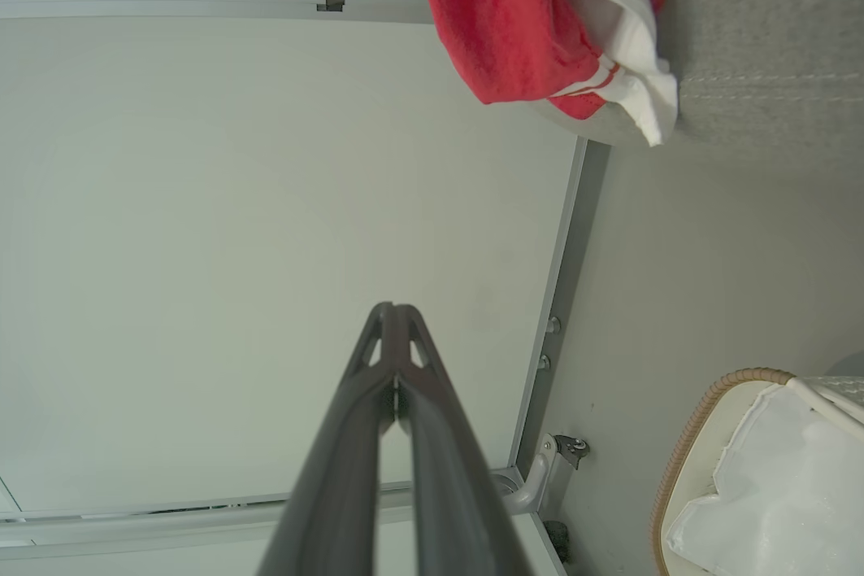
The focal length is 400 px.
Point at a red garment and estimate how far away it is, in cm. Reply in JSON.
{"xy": [521, 50], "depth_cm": 19.7}
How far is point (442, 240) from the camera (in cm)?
75.4
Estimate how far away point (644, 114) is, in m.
0.20
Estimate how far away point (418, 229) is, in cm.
73.7
